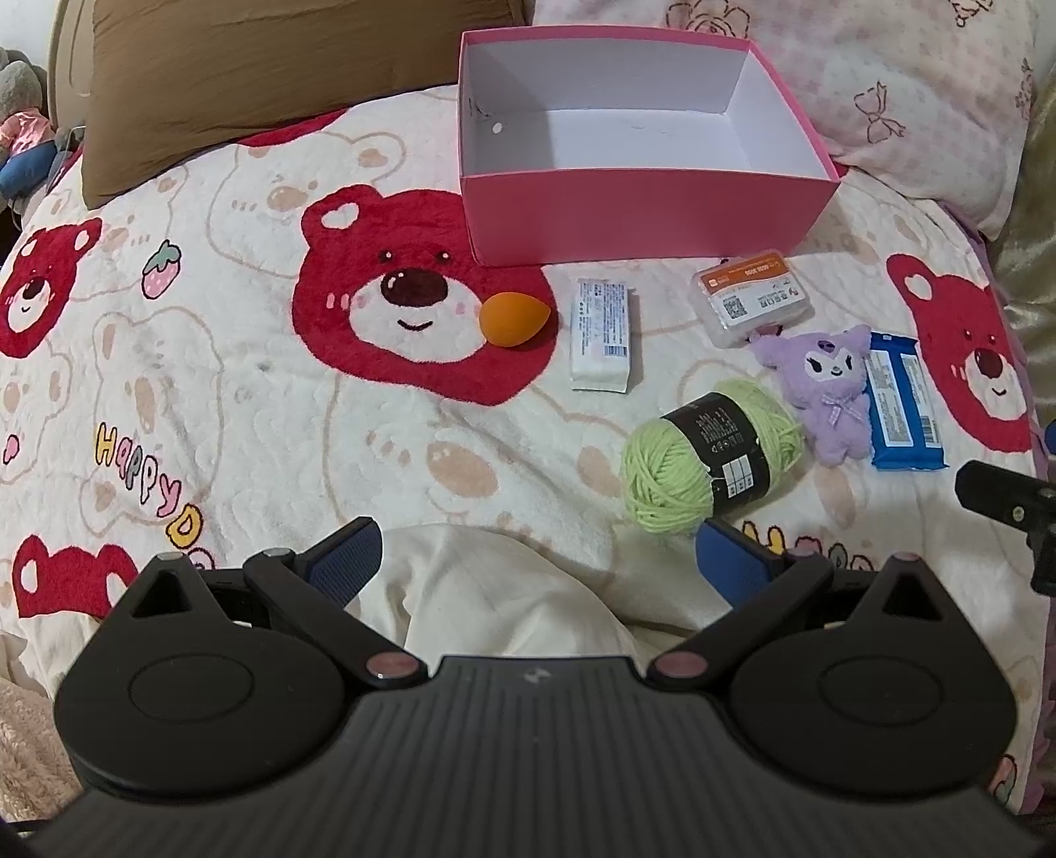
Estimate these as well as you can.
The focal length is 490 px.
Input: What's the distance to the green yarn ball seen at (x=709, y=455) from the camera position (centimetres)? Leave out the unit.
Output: 29.0
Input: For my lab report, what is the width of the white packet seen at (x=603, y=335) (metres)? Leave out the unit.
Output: 0.044
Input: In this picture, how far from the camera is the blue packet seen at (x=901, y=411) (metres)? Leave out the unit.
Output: 0.332
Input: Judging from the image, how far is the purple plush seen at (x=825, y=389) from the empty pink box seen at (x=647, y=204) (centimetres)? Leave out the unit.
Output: 19.3
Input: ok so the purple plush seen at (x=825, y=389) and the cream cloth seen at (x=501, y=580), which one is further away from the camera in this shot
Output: purple plush
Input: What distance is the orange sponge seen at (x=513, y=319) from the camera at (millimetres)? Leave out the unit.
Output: 348
